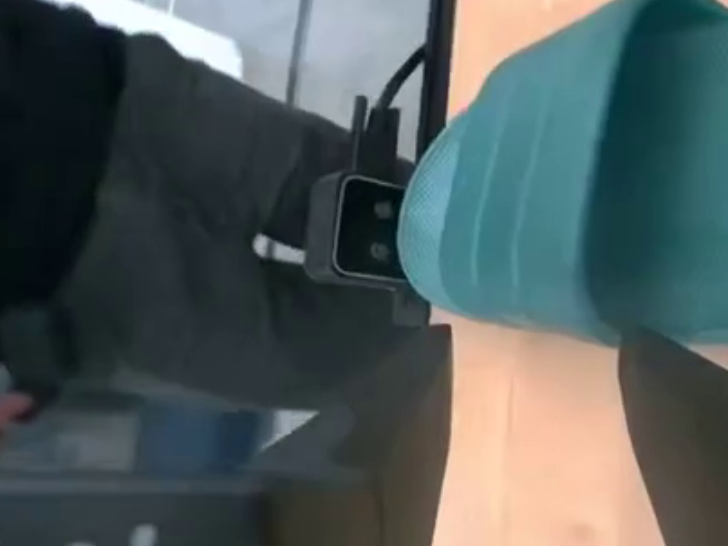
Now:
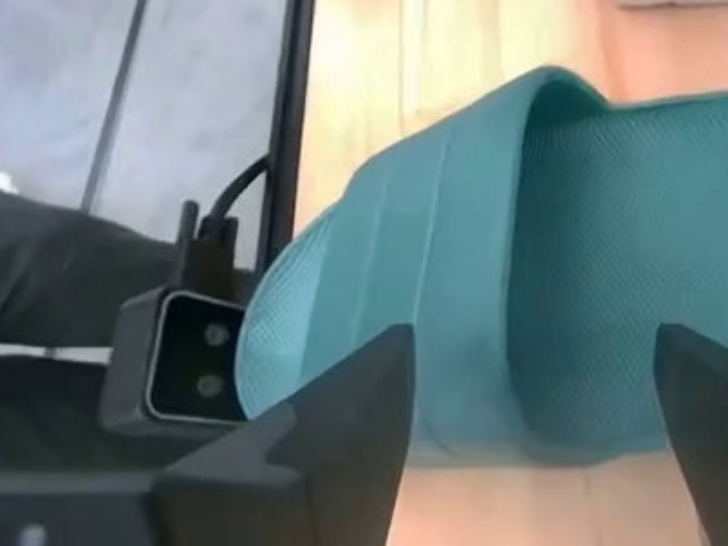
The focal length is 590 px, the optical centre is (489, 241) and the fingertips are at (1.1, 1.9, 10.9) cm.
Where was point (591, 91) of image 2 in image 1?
out of view
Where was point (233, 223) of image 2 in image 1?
[396, 112]
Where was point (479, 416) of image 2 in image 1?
[560, 304]
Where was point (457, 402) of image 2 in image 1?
[544, 292]
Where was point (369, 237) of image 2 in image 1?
[493, 144]
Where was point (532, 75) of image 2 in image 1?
out of view
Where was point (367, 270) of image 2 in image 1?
[490, 171]
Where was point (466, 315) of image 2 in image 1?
[555, 222]
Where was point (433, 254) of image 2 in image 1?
[537, 164]
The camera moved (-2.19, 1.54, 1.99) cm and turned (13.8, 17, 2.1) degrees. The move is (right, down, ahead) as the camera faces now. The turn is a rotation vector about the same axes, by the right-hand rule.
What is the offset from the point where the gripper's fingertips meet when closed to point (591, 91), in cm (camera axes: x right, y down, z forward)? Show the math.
Match in image 1: out of view, so can't triangulate
Depth by eye ≈ 16.2 cm
Right of the camera = (x - centre x) · depth / focal length = (591 - 489) · 16.2 / 590 = 2.8 cm
Down from the camera = (y - centre y) · depth / focal length = (91 - 241) · 16.2 / 590 = -4.1 cm
Offset = (right, down, depth) - fingertips = (2.8, -4.1, 16.2) - (1.1, 1.9, 10.9) = (1.7, -6.0, 5.3) cm
If I closed now, would that point be between the fingertips? no
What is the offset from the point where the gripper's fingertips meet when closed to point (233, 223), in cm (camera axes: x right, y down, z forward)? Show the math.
Match in image 1: (396, 112)
Lens distortion: small
Without the rotation = (396, 112) rotated by (-13.8, -17, -2.1) degrees = (203, 259)
Disparity in y = 259 - 223 = 36 px
Pixels from centre = 259 - 241 = 18 px
Depth = (focal length · move down - pixels from centre · move ahead) / disparity = (590 · 1.54 - 18 · 1.99) / 36 = (908.6 - 35.82) / 36 = 872.78 / 36 = 24.2 cm
Right of the camera = (x - centre x) · depth / focal length = (233 - 489) · 24.2 / 590 = -10.5 cm
Down from the camera = (y - centre y) · depth / focal length = (223 - 241) · 24.2 / 590 = -0.7 cm
Offset = (right, down, depth) - fingertips = (-10.5, -0.7, 24.2) - (1.1, 1.9, 10.9) = (-11.6, -2.6, 13.3) cm
If I closed now, would that point be between the fingertips? no
